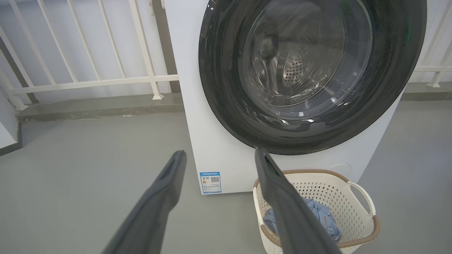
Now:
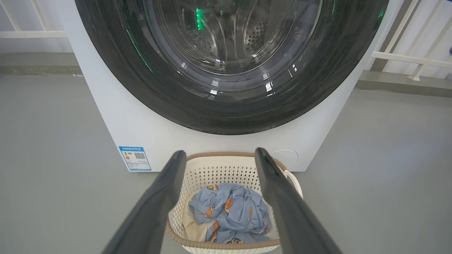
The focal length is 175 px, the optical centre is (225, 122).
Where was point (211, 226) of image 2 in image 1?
hidden
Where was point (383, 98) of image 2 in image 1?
[408, 107]
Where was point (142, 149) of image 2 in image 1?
[218, 173]
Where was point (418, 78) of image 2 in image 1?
[437, 85]
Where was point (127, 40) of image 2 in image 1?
[227, 89]
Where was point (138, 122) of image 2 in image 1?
[220, 150]
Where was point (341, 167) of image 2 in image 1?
[389, 176]
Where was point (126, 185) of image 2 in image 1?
[201, 208]
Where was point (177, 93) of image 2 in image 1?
[258, 123]
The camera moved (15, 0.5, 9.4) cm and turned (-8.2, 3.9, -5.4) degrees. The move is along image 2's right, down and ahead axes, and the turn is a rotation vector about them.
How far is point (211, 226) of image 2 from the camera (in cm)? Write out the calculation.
Match in image 1: hidden, so can't triangulate
Depth ~ 38.1 cm
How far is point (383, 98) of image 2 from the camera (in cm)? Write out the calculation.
Match in image 1: (408, 107)
Lens distortion: too large to triangulate
Depth ~ 109.1 cm
